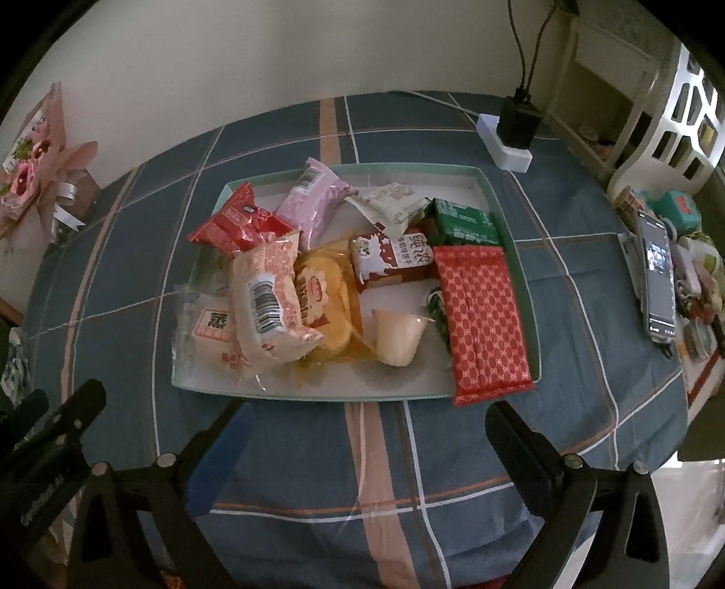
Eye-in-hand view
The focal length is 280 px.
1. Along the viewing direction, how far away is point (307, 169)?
Roughly 9.5 inches
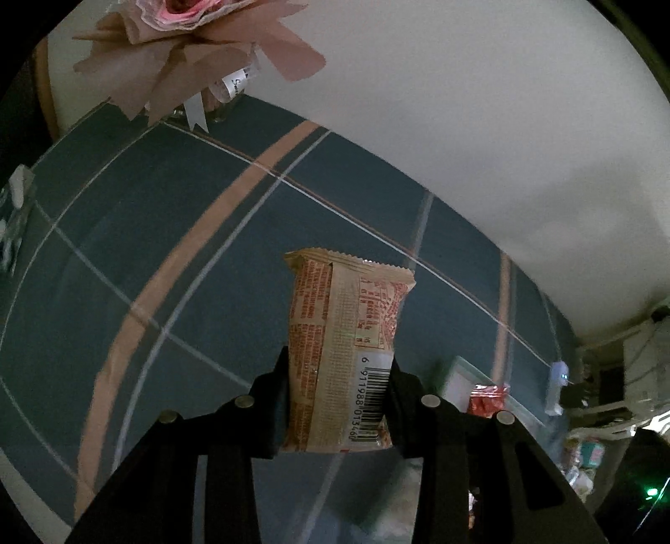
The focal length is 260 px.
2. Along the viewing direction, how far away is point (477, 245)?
Roughly 15.4 inches
